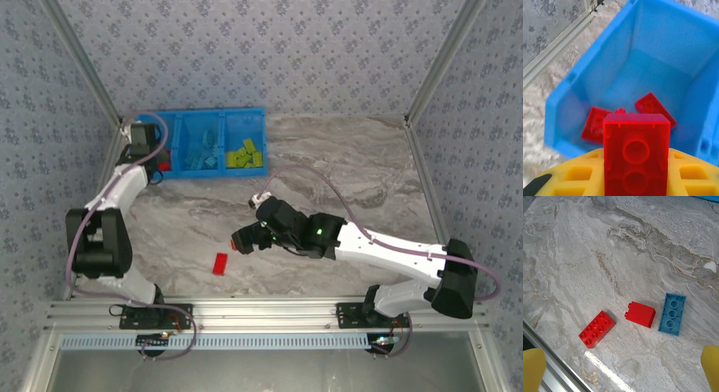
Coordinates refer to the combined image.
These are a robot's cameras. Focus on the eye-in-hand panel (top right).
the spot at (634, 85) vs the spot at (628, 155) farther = spot at (634, 85)
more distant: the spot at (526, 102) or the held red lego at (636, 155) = spot at (526, 102)
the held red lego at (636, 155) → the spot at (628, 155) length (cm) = 0.3
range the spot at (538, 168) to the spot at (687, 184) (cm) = 23.0
